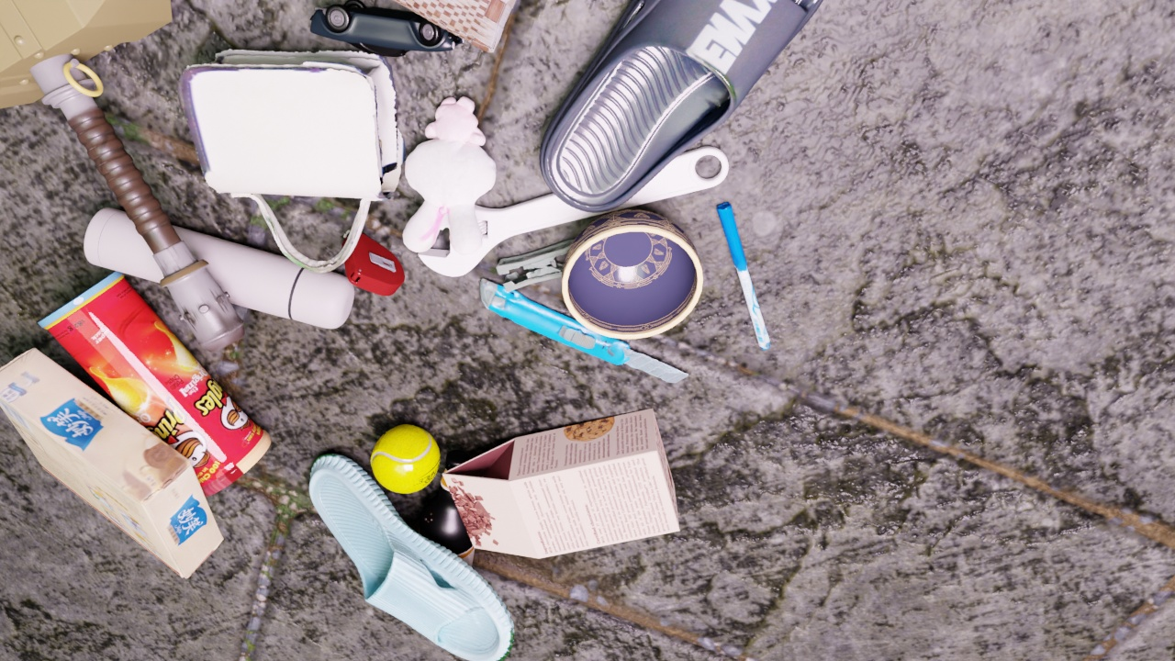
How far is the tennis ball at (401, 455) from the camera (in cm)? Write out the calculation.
Edge pixels: (405, 424), (405, 494)
Real span parallel to the image plane ≈ 6.8 cm
Apparent span = 494 − 424 = 70 px
Focal length ≈ 840 px
Depth = focal length × real span / apparent span = 840 × 6.8 / 70 = 81.6 cm
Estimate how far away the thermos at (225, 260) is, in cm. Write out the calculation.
Edge pixels: (84, 233), (353, 307)
Real span parallel to the image plane ≈ 24.6 cm
Apparent span = √((353 − 84)² + (307 − 233)²) = 279 px
Depth = focal length × real span / apparent span = 840 × 24.6 / 279 = 74.1 cm
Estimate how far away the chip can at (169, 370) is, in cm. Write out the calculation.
Edge pixels: (78, 296), (248, 470)
Real span parallel to the image plane ≈ 22.9 cm
Apparent span = √((248 − 78)² + (470 − 296)²) = 243 px
Depth = focal length × real span / apparent span = 840 × 22.9 / 243 = 79.2 cm
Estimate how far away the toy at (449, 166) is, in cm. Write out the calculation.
Edge pixels: (465, 96), (460, 255)
Real span parallel to the image plane ≈ 12.8 cm
Apparent span = √((465 − 460)² + (255 − 96)²) = 159 px
Depth = focal length × real span / apparent span = 840 × 12.8 / 159 = 67.6 cm
